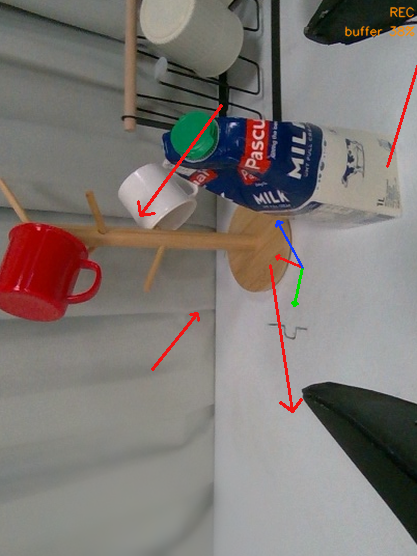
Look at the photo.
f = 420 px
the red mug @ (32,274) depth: 35.6 centimeters
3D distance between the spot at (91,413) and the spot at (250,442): 21.5 centimeters
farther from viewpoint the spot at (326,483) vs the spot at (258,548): The spot at (258,548)
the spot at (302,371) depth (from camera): 47.8 centimeters
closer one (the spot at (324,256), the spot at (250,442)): The spot at (324,256)
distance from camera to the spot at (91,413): 50.8 centimeters
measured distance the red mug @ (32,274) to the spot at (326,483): 36.7 centimeters
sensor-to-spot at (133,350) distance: 54.6 centimeters
